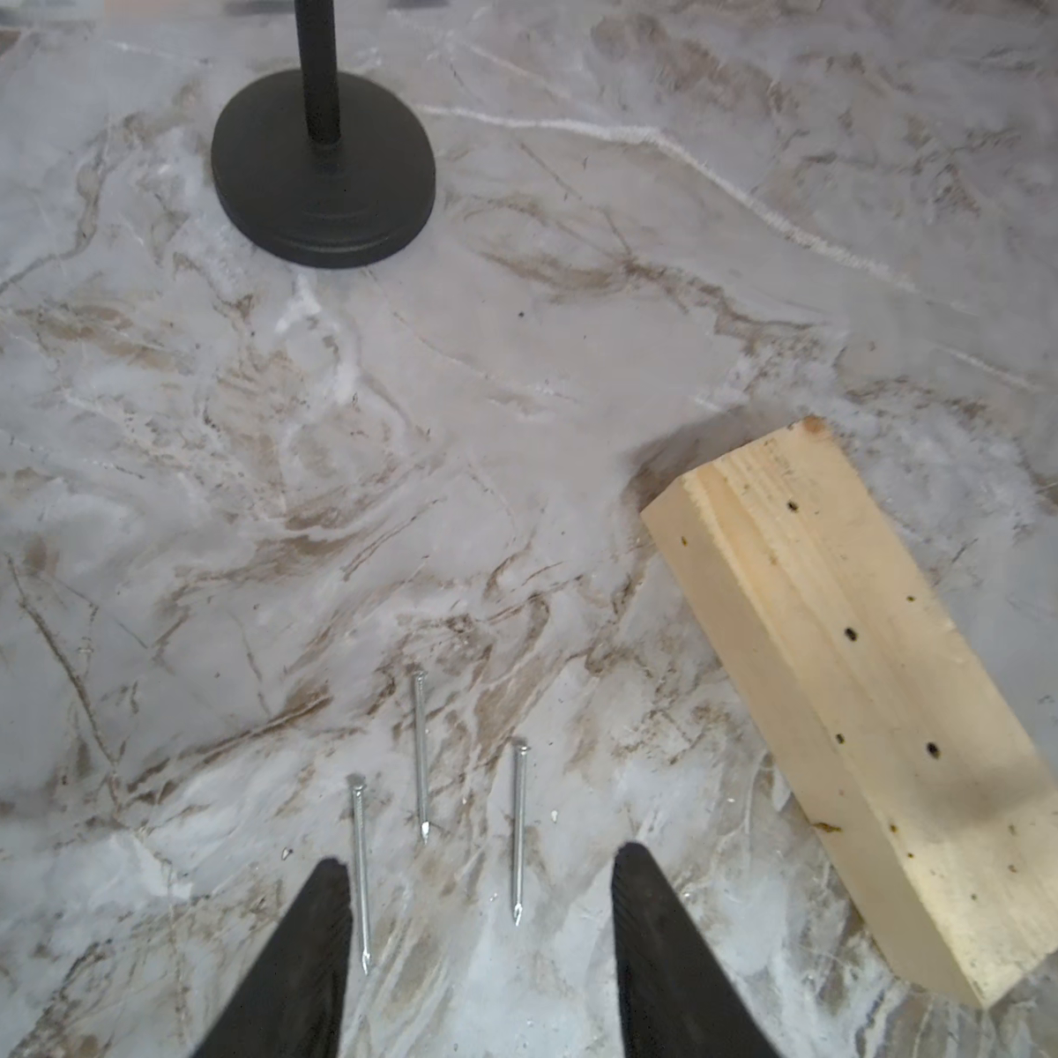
The estimated width of the block at pixel [860, 696] is 8.6 cm.
The segment joining the block at pixel [860, 696] and the nails at pixel [420, 750] has a length of 16.8 cm.
